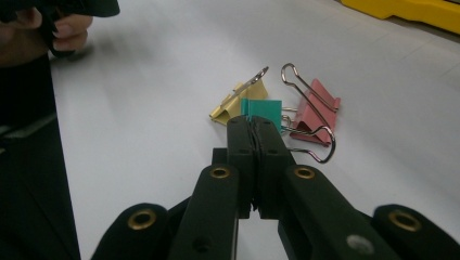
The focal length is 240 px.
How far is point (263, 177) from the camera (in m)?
0.08
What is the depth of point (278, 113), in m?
0.13
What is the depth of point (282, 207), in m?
0.08
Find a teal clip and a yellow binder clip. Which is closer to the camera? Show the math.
Teal clip: pixel (260, 107), depth ≈ 12.9 cm
Yellow binder clip: pixel (251, 90), depth ≈ 17.1 cm
Comparison: 12.9 < 17.1
Closer: teal clip
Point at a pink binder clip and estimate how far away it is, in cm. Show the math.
Location: (318, 105)
Edge pixels: (298, 138), (312, 81)
Span in the image = √((312 - 298)² + (138 - 81)²) = 59 px
True span ≈ 4.3 cm
Distance = focal length × true span / span in the image = 240 × 4.3 / 59 = 17.5 cm
